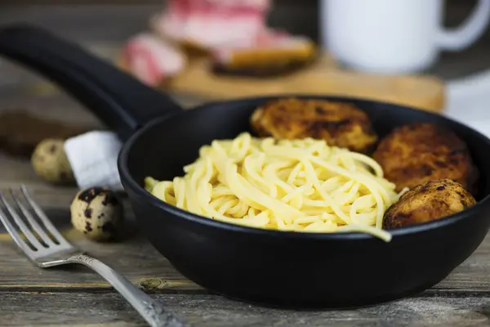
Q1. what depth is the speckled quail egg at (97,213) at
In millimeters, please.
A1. The speckled quail egg at (97,213) sits about 604 millimeters away.

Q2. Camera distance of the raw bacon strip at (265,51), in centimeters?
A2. The raw bacon strip at (265,51) sits about 87.9 centimeters away.

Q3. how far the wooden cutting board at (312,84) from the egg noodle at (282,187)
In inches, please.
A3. roughly 11.7 inches

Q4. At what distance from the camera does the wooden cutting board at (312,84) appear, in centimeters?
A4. The wooden cutting board at (312,84) sits about 86.3 centimeters away.

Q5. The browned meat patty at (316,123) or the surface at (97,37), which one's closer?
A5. I'd say the browned meat patty at (316,123).

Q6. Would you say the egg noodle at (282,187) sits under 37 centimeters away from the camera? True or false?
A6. False

